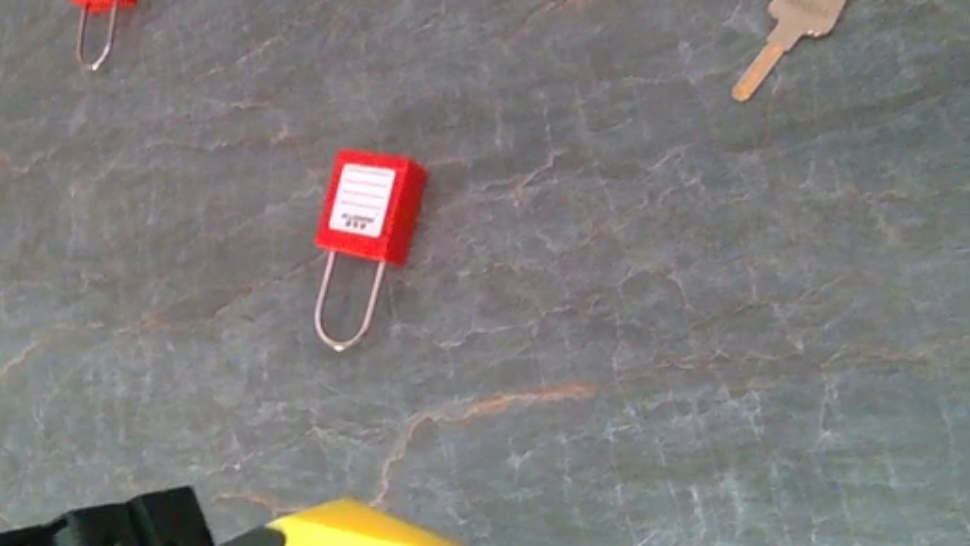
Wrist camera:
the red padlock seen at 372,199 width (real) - 0.041 m
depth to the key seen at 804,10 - 0.266 m
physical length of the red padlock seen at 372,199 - 0.091 m
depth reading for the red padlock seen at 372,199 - 0.321 m
